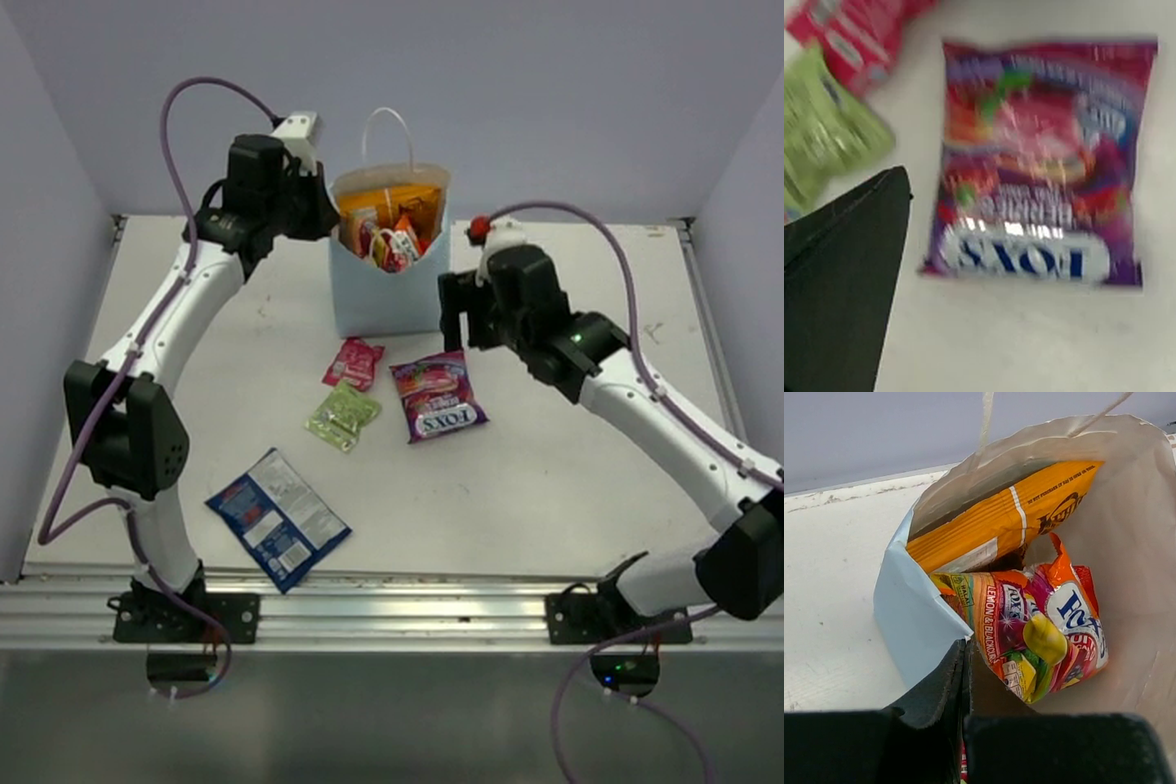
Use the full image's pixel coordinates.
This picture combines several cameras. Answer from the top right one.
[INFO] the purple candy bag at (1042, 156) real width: 117 mm
